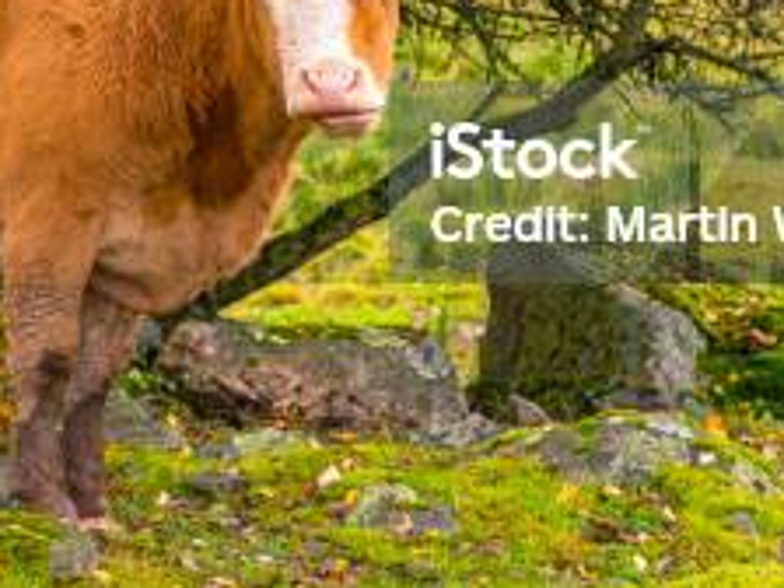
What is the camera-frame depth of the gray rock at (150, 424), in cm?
1352.3
